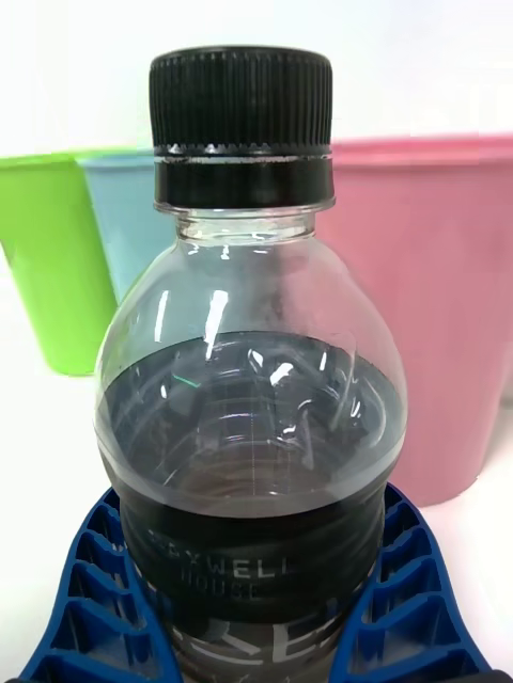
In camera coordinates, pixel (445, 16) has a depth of 11.3 in.
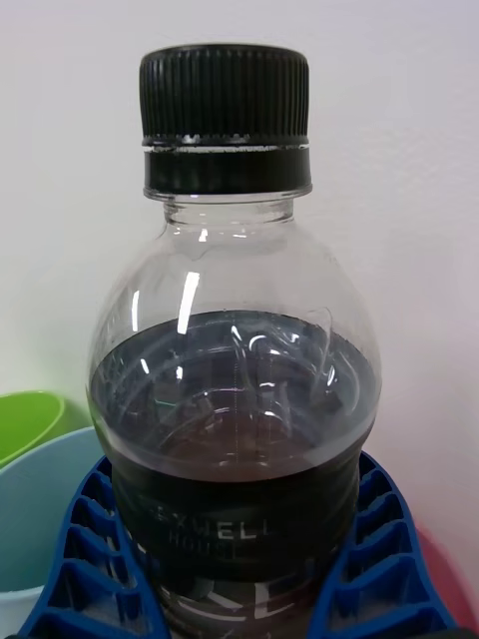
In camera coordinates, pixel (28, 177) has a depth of 13.0 in.
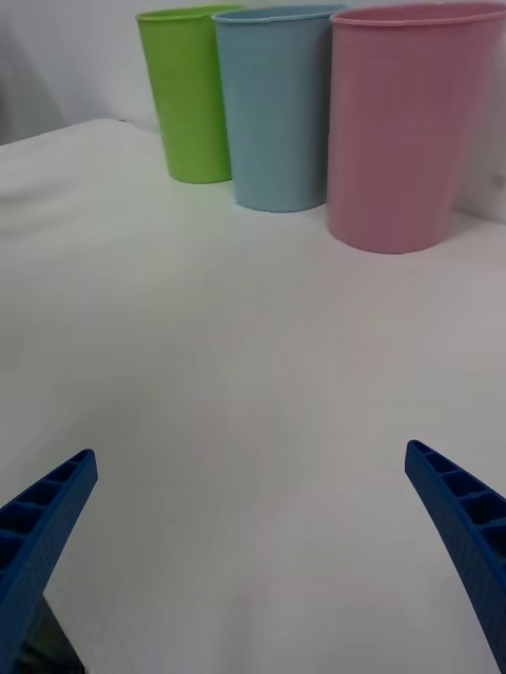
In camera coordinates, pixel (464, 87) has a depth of 14.8 in.
